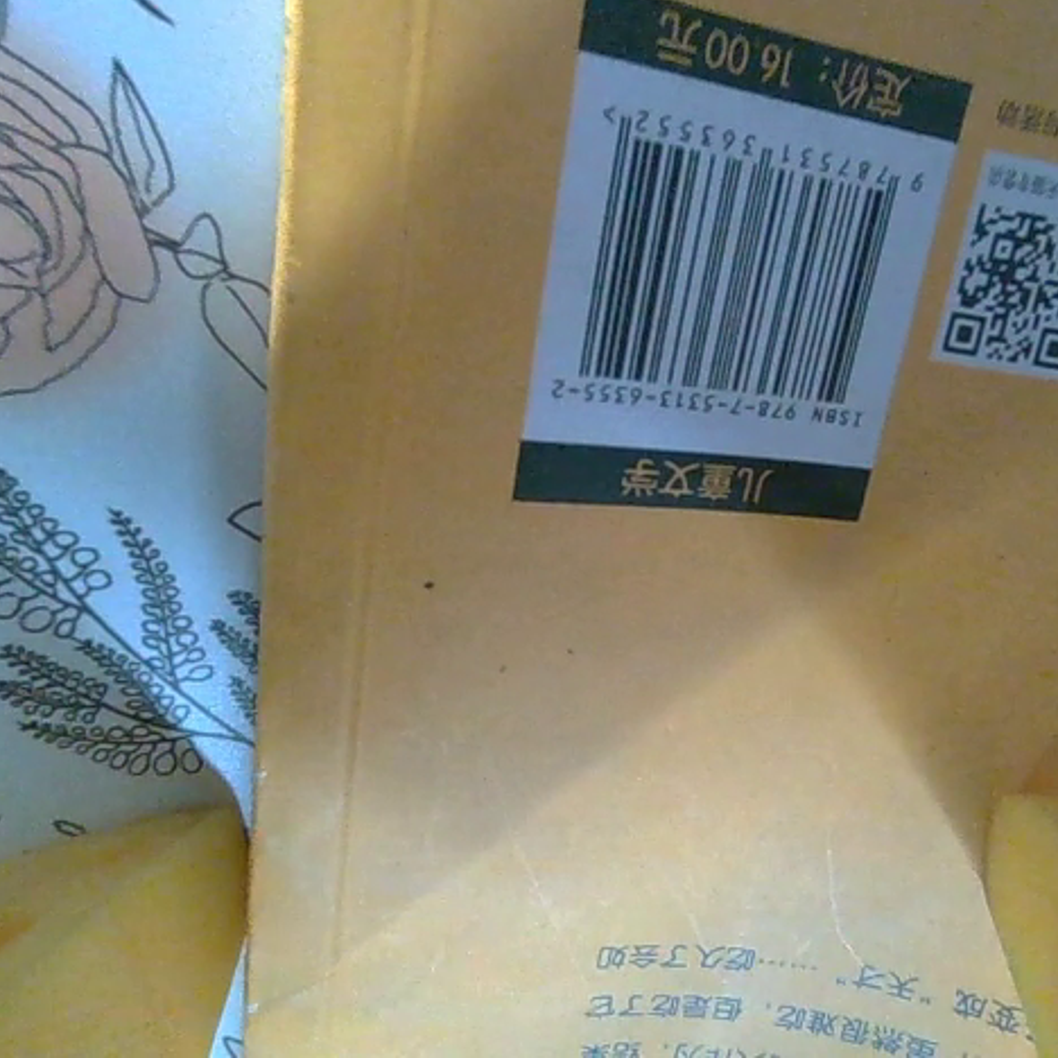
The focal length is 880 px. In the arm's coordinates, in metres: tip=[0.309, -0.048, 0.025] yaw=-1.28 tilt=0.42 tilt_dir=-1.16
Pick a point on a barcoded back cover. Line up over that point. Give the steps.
Barcoded back cover: pixel (640, 722)
Going straight down, the gripper lands at: (617, 839)
Gap right in the image ≈ 0.002 m
Gap up in the image ≈ 0.016 m
Image right, in the arm's axes = (cos(yaw), sin(yaw)) = (cos(-1.28), sin(-1.28)) = (0.287, -0.958)
Image up, in the arm's axes = (-sin(yaw), cos(yaw)) = (0.958, 0.287)
Move = gap right * image right + gap up * image up = 0.002 * (0.287, -0.958) + 0.016 * (0.958, 0.287) = (0.016, 0.003) m
Goal = tip + move = (0.309, -0.048) + (0.016, 0.003) = (0.325, -0.045) m
Length of the move = sqrt(0.016^2 + 0.003^2) = 0.016 m
Lined up to begin with (within 0.02 m)? 0.016 < 0.02, so yes
